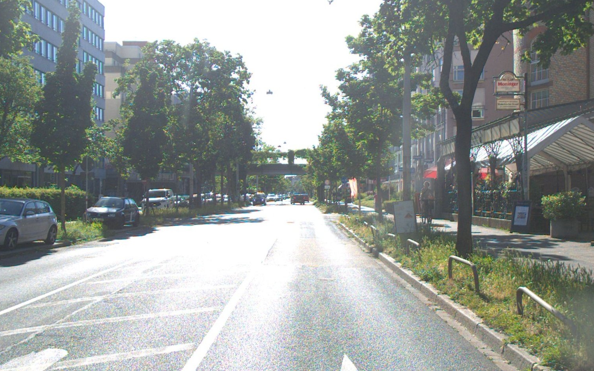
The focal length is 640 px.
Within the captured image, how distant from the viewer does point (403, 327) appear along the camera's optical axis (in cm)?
762

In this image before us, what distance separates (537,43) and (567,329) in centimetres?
838

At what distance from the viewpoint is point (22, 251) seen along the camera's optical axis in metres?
18.4

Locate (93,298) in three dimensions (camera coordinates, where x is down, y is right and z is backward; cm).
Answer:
(159, -299, -947)

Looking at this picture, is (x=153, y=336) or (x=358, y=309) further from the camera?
(x=358, y=309)

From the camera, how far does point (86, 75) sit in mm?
25102

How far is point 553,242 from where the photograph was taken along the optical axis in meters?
16.5

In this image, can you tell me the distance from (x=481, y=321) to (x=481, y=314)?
323 millimetres

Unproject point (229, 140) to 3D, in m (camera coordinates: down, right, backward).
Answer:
(-4.57, -7.08, -67.67)

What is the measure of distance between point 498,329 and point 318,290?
13.6 ft

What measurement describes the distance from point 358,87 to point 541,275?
16.7 meters

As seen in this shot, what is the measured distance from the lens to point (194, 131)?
159 feet

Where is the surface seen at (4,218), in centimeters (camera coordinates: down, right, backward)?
(90, -836, -1845)

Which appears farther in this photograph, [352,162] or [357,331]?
[352,162]

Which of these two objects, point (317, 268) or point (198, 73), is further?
point (198, 73)

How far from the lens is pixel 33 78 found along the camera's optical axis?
42890mm

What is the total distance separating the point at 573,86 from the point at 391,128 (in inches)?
441

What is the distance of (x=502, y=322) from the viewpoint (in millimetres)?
6988

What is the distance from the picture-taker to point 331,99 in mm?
25552

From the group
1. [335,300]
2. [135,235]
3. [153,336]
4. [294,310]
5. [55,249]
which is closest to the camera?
[153,336]

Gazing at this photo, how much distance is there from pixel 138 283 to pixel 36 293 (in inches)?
63.4

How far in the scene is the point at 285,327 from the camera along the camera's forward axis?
292 inches

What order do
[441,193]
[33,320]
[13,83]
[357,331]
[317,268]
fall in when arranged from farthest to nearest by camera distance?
[13,83] > [441,193] > [317,268] > [33,320] > [357,331]
